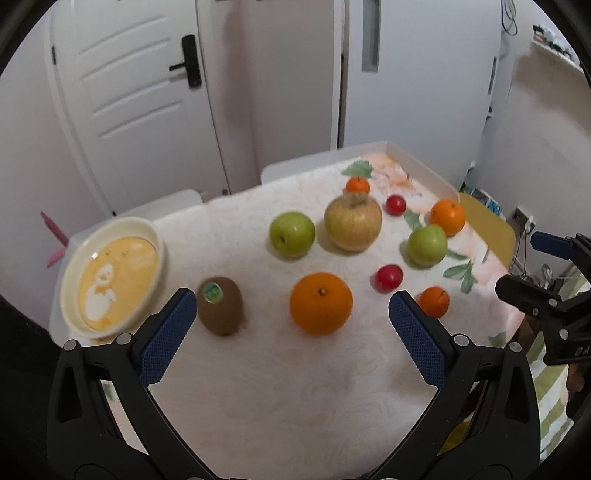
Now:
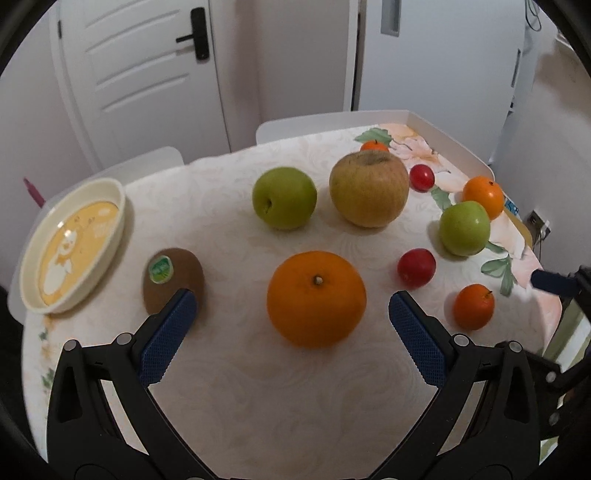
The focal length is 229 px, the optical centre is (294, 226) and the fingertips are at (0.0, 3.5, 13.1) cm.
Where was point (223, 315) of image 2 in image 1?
[258, 320]
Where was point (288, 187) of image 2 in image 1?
[296, 227]
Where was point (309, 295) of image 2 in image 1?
[317, 302]
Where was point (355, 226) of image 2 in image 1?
[344, 251]
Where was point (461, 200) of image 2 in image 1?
[428, 221]
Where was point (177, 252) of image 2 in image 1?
[221, 279]
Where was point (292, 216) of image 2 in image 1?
[300, 248]
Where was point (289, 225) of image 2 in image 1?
[297, 253]
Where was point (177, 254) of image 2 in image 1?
[221, 281]
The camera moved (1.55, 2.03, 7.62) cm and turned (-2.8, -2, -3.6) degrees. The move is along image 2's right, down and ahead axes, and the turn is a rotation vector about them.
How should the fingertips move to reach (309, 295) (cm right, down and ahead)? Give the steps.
In image 1: (317, 302)
Lens distortion: too large to triangulate
Depth: about 11.3 cm
Right of the camera: about 0.8 cm
Down from the camera: about 3.6 cm
Offset = (right, down, depth) - fingertips = (0.8, 3.6, 11.3) - (0.0, 3.5, 13.1) = (0.8, 0.1, -1.8) cm
Would closing now pinch that exact spot? yes
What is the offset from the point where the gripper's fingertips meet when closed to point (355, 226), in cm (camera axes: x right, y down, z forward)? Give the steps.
In image 1: (344, 251)
Lens distortion: small
Without the rotation = (344, 251) rotated by (2.8, 2, 3.6) degrees = (351, 243)
Shift in y = 243 - 226 = 17 px
Pixels from centre = 243 - 226 = 17 px
Depth = (focal length * move down - pixels from centre * move ahead) / shift = (229 * 2.03 - 17 * 7.62) / 17 = (464.87 - 129.54) / 17 = 335.33 / 17 = 19.7 cm
Right of the camera: about 5.4 cm
Down from the camera: about 0.0 cm
Offset = (right, down, depth) - fingertips = (5.4, 0.0, 19.7) - (0.0, 3.5, 13.1) = (5.4, -3.5, 6.6) cm
Would closing now pinch that exact spot? no
